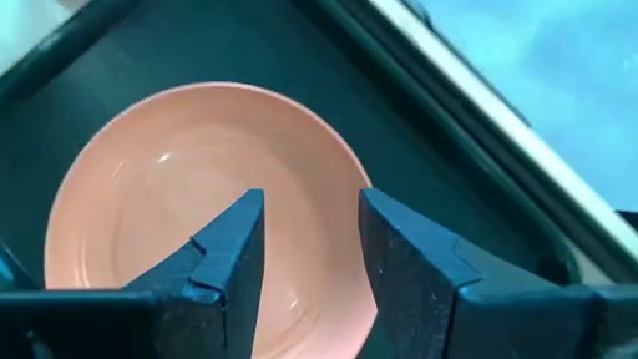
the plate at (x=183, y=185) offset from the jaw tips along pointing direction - 19.8cm
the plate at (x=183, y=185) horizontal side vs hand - left
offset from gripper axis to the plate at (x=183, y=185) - 8.8cm left, 9.7cm down
